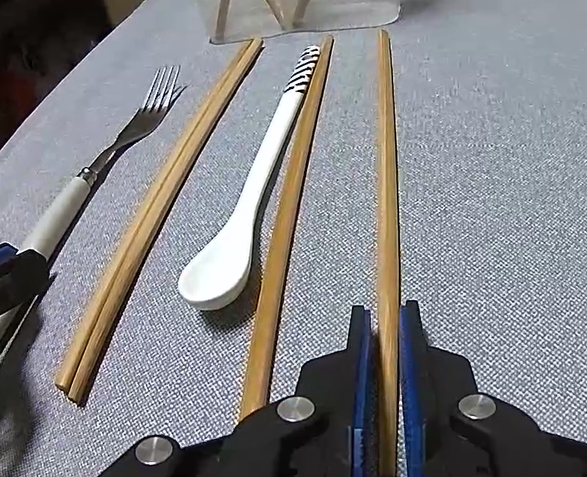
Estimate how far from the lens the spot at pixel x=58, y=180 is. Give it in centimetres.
It's about 23.5 cm away.
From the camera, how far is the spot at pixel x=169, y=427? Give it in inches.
Looks like 4.9 in.
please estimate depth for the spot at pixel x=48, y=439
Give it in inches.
It's about 5.1 in away.
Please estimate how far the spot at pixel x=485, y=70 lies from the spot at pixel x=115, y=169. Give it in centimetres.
Looks like 19.7 cm.
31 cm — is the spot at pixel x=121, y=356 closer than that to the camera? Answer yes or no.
yes
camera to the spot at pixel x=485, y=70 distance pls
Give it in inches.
Somewhere near 8.2 in.
